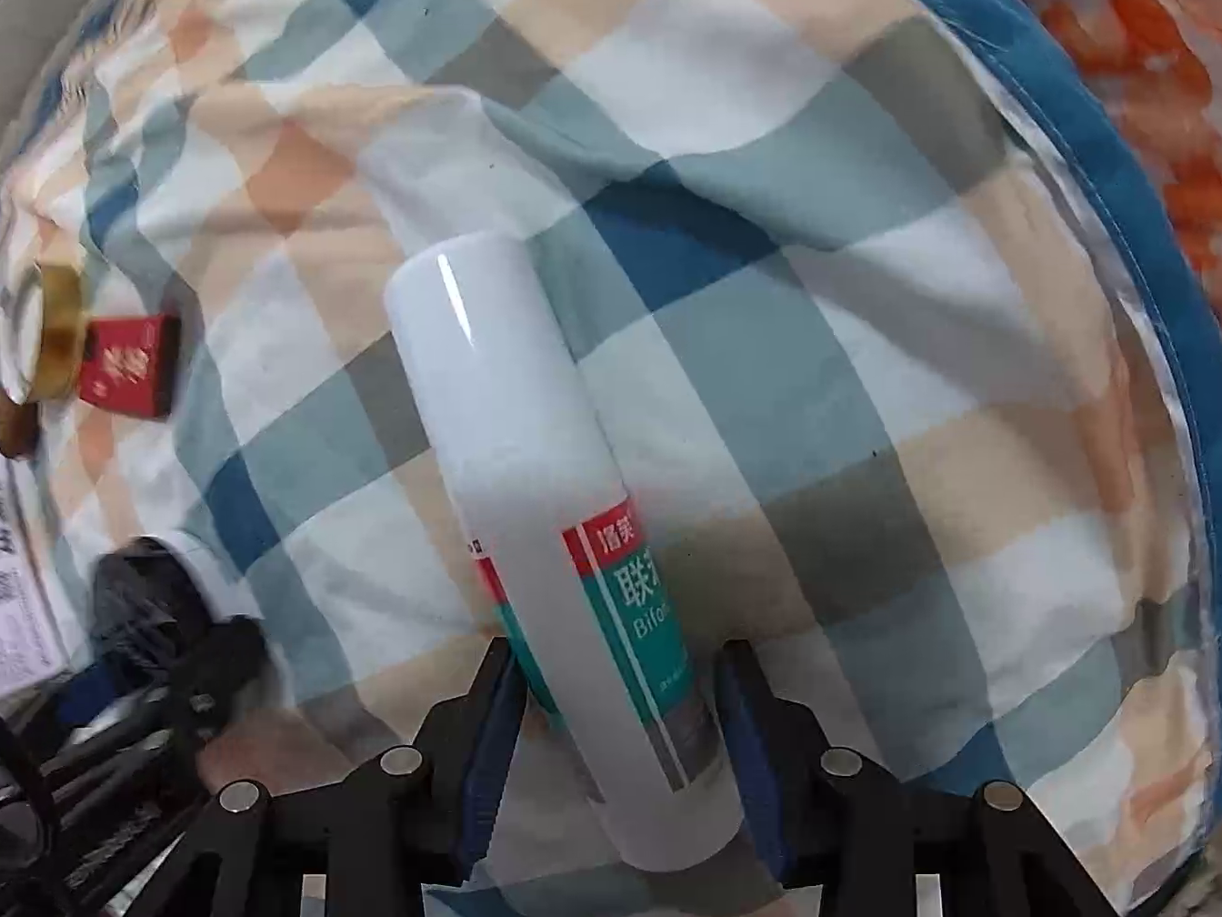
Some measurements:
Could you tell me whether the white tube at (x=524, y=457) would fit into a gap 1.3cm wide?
Nope
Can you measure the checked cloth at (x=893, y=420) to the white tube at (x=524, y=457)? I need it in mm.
Close to 75mm.
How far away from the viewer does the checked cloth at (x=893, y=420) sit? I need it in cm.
The depth is 10.7cm.
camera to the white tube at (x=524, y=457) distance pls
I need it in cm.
The white tube at (x=524, y=457) sits about 9.6cm away.
